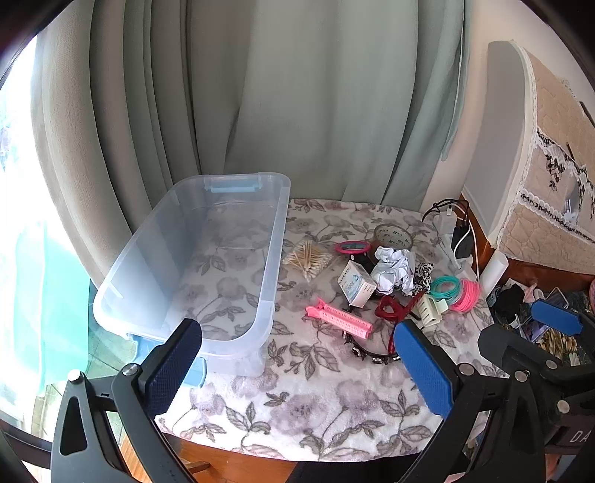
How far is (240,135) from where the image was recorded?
1.446 feet

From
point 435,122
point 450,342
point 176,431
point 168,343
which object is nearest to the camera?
point 168,343

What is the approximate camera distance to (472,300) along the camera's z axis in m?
0.307

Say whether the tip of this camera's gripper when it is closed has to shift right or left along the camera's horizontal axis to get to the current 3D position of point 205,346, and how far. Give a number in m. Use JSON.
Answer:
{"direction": "left", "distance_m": 0.070}

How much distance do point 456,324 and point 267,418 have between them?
0.347 meters

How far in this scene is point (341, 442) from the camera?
0.212 m

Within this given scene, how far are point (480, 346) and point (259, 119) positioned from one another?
0.491 metres

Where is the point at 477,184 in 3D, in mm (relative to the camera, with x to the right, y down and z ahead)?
(424, -167, 390)

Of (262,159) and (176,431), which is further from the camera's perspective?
(262,159)

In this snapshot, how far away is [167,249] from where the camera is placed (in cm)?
32.9

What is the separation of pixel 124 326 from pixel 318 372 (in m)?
0.250

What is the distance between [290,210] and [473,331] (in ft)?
1.612

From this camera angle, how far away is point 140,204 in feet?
0.923

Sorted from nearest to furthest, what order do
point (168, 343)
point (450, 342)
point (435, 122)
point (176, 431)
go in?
point (168, 343) → point (176, 431) → point (450, 342) → point (435, 122)

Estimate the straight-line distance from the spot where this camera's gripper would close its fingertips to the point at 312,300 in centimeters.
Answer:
24.9

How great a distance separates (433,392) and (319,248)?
405mm

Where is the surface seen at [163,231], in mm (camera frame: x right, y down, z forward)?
(-206, -37, 310)

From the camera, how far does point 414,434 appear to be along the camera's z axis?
0.676 feet

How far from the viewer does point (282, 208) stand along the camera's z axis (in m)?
0.286

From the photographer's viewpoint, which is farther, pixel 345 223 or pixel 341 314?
pixel 345 223

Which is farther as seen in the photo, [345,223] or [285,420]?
[345,223]

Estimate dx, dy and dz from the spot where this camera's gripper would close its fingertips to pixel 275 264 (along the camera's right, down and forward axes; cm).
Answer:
(-2.0, -2.6, 8.9)

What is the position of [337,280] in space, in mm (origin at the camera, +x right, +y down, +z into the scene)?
(72, 44, 393)

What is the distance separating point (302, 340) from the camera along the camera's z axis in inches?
12.73

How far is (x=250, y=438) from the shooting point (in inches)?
8.57

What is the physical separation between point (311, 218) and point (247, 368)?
37.2 cm

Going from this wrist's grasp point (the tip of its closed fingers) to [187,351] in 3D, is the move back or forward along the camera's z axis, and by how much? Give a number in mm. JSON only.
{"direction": "back", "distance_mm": 44}
